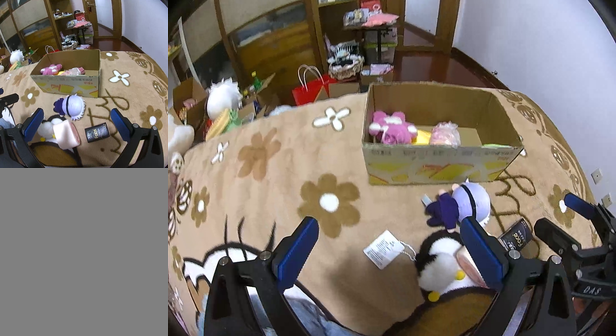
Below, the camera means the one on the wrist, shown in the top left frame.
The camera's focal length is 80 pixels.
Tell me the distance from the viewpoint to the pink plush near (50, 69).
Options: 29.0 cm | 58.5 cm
29.0 cm
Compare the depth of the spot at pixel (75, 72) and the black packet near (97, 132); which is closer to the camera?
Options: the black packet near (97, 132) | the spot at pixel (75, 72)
the black packet near (97, 132)
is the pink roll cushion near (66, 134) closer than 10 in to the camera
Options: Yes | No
Yes
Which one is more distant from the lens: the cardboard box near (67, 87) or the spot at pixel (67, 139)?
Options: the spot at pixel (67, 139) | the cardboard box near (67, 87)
the cardboard box near (67, 87)
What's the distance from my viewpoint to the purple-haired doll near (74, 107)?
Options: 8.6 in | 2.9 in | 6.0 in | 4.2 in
8.6 in
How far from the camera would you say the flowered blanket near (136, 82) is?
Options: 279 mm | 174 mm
279 mm
